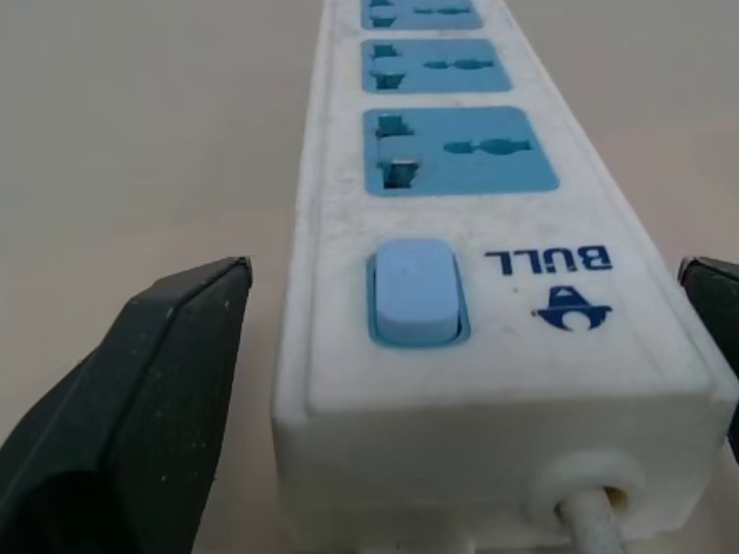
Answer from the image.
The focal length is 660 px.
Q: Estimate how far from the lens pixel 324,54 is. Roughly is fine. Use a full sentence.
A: Relative to the camera, pixel 324,54 sits at a depth of 154mm.
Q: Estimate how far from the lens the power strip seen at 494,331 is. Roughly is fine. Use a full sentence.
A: Relative to the camera, the power strip seen at 494,331 sits at a depth of 81mm.
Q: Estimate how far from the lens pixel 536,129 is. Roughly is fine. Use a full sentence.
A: Relative to the camera, pixel 536,129 sits at a depth of 122mm.
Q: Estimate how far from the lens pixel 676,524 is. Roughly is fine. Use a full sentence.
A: Relative to the camera, pixel 676,524 sits at a depth of 93mm.
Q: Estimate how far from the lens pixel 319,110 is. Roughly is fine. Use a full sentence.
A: Relative to the camera, pixel 319,110 sits at a depth of 131mm.
